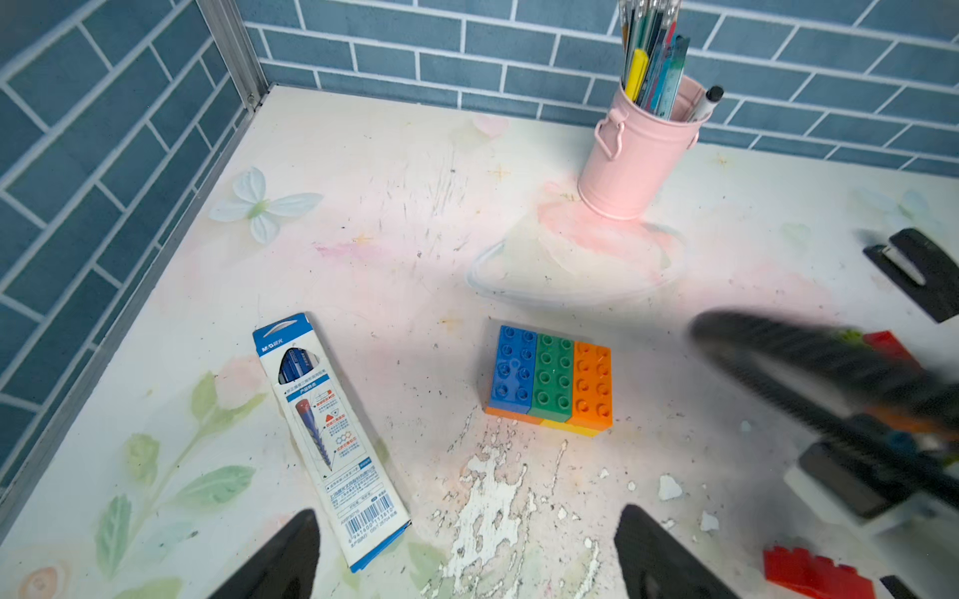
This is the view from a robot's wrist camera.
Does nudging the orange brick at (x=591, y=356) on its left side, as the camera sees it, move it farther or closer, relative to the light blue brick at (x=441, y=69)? farther
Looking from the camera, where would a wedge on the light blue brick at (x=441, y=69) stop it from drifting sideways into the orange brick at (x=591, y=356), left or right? right
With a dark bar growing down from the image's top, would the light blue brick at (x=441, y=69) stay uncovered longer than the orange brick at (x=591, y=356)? no
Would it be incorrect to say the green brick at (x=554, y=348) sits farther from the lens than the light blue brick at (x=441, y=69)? yes
